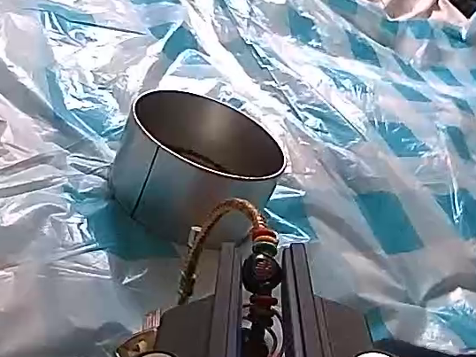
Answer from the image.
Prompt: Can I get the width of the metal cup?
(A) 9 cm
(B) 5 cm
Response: A

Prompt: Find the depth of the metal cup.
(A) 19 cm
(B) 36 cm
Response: B

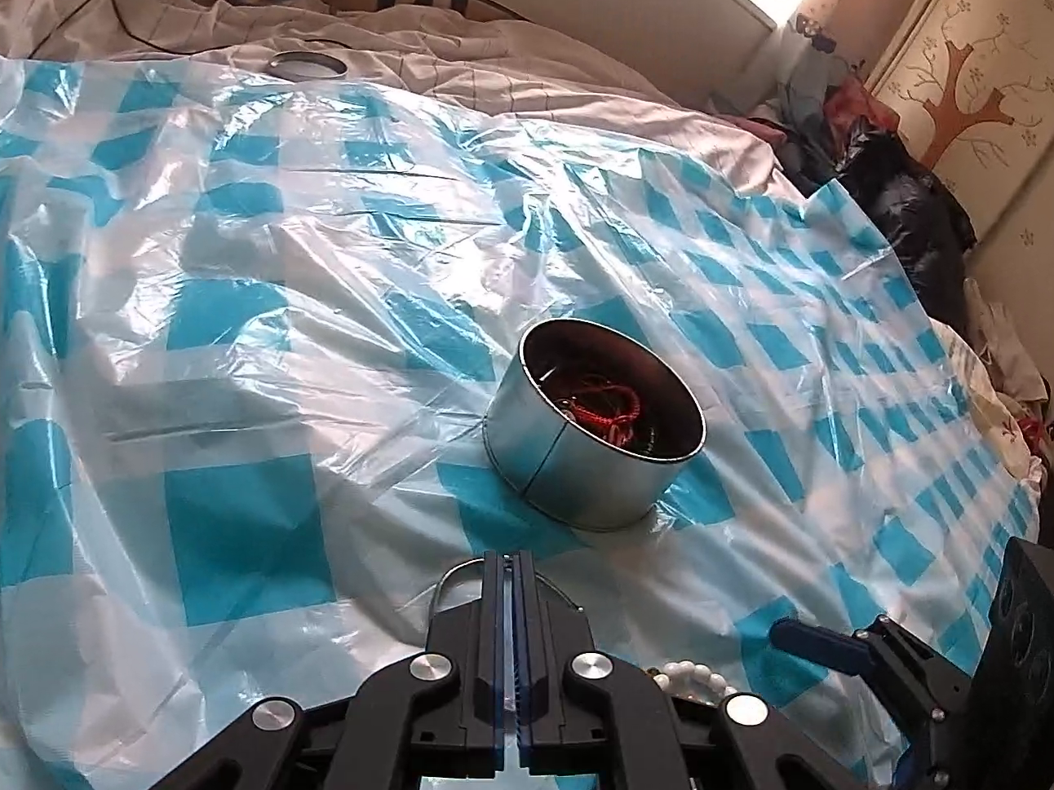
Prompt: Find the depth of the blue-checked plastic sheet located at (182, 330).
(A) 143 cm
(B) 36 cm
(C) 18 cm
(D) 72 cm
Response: C

